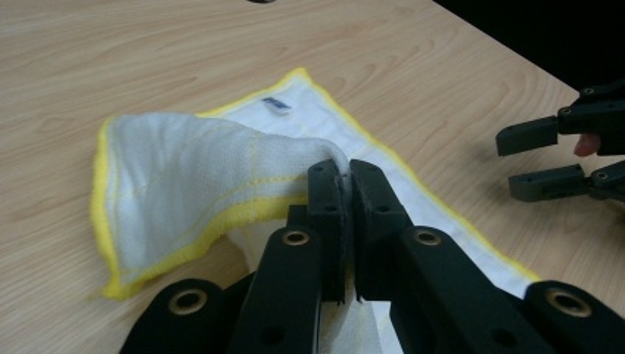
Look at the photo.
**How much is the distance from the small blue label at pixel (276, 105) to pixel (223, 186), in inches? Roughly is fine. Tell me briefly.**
Just about 6 inches.

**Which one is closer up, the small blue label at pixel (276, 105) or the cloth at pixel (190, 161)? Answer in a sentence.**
That would be the cloth.

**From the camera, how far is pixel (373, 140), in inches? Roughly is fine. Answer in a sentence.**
It's about 10 inches away.

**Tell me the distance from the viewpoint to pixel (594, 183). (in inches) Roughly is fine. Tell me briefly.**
Roughly 8 inches.

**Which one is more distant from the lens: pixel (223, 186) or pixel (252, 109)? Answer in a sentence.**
It would be pixel (252, 109).

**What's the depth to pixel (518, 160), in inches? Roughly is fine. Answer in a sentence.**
Its depth is about 11 inches.

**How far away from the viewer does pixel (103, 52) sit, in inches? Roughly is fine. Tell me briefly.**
Close to 10 inches.

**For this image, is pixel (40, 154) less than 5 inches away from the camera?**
No

